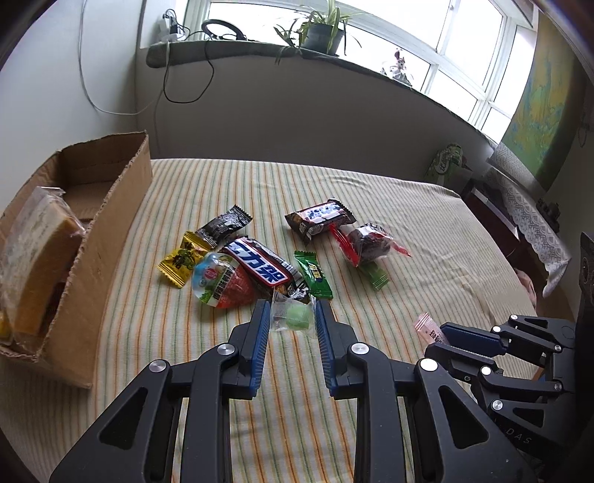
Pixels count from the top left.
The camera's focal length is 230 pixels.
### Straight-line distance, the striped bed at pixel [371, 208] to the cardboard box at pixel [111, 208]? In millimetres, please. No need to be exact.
About 293 mm.

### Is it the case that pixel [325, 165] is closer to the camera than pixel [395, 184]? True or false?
False.

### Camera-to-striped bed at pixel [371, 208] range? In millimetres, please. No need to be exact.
It's about 292 mm away.

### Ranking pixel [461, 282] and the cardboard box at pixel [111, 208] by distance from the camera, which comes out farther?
Pixel [461, 282] is more distant.

